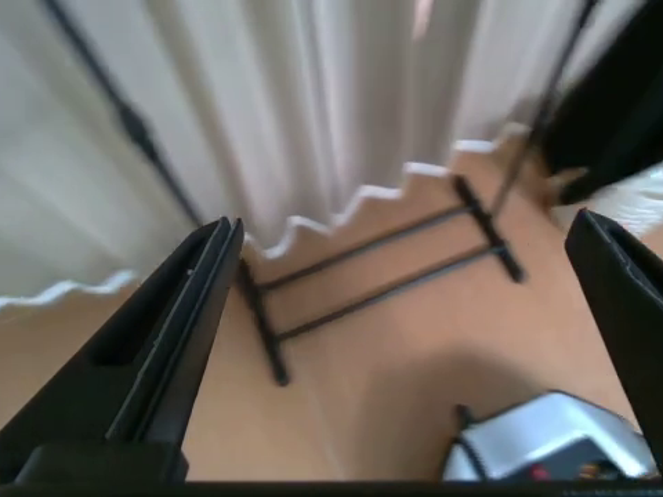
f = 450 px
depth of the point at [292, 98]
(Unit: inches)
Roughly 38.0 inches.
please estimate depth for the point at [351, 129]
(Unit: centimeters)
The point at [351, 129] sits about 116.7 centimeters away.
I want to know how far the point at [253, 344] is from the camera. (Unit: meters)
I'd estimate 1.294 meters.
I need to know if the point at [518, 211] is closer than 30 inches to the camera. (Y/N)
N
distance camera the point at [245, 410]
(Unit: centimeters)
The point at [245, 410] sits about 120.5 centimeters away.
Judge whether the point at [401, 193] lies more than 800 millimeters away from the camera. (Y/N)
Y
